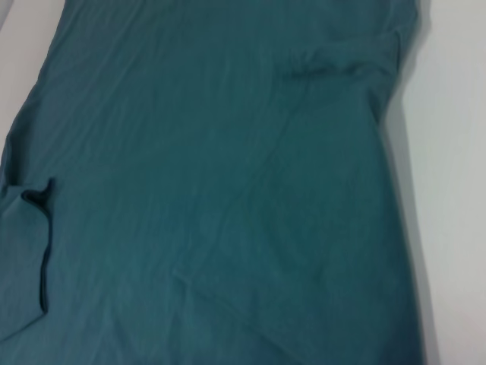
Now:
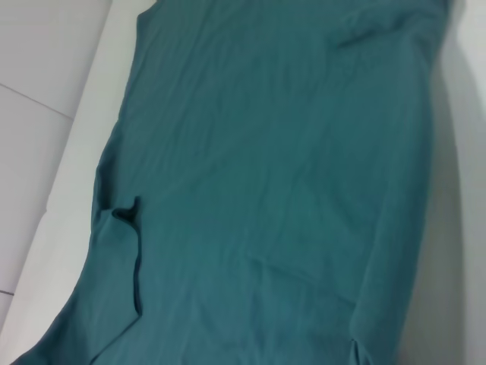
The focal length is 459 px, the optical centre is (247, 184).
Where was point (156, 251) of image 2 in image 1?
[70, 245]
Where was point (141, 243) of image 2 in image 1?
[53, 232]
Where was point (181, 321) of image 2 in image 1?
[92, 328]
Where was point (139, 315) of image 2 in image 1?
[44, 312]
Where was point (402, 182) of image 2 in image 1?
[336, 233]
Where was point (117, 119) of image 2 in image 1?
[36, 81]
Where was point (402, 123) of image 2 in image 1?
[343, 173]
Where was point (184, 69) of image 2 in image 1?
[120, 46]
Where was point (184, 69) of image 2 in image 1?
[119, 46]
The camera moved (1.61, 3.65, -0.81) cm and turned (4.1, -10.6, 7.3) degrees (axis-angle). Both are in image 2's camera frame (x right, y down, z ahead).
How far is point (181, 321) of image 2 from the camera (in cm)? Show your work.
Match in image 1: (92, 328)
Lens distortion: small
Without the rotation = (92, 328) rotated by (-4.1, 10.6, -7.3) degrees = (200, 371)
Disparity in y = 371 − 321 = 50 px
Pixels from centre = 371 − 184 = 187 px
Depth = (focal length × move down − pixels from centre × move ahead) / disparity = (459 × 3.65 − 187 × (-0.81)) / 50 = (1675.35 − (-151.47)) / 50 = 1826.82 / 50 = 36.5 cm
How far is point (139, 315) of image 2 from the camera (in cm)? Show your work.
Match in image 1: (44, 312)
Lens distortion: small
Without the rotation = (44, 312) rotated by (-4.1, 10.6, -7.3) degrees = (154, 358)
Disparity in y = 358 − 315 = 43 px
Pixels from centre = 358 − 184 = 174 px
Depth = (focal length × move down − pixels from centre × move ahead) / disparity = (459 × 3.65 − 174 × (-0.81)) / 43 = (1675.35 − (-140.94)) / 43 = 1816.29 / 43 = 42.2 cm
